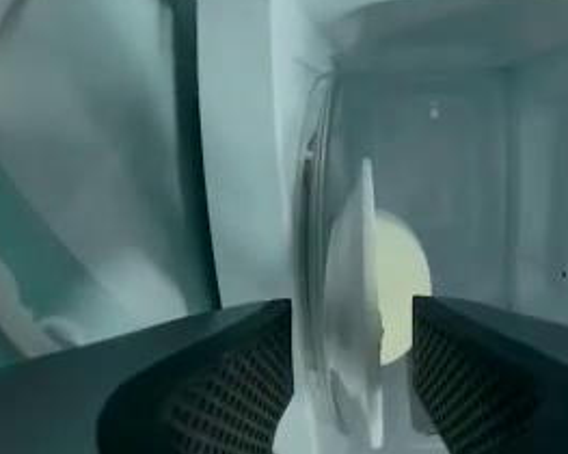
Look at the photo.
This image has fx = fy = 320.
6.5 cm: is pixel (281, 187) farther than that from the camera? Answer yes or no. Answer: Yes.
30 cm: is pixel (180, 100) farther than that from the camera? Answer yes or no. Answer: No.
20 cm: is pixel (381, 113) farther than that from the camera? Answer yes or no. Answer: Yes.
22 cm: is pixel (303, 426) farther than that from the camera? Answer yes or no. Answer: No.
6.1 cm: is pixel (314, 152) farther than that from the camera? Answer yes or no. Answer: Yes.
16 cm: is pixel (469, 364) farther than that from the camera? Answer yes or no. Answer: No.
